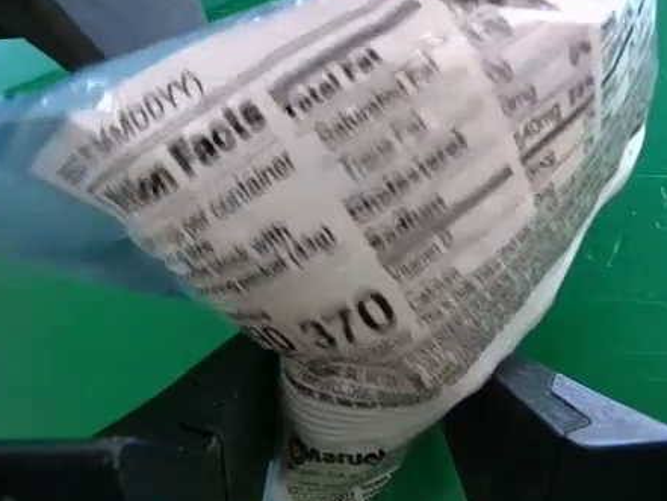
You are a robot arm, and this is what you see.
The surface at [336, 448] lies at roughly 3.1 inches from the camera.
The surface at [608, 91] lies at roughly 2.8 inches from the camera.
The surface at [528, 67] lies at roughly 2.4 inches from the camera.
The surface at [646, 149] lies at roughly 5.1 inches from the camera.
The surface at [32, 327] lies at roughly 7.1 inches from the camera.
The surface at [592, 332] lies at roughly 4.3 inches from the camera.
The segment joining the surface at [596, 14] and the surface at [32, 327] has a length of 7.7 inches.
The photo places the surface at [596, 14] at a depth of 2.6 inches.
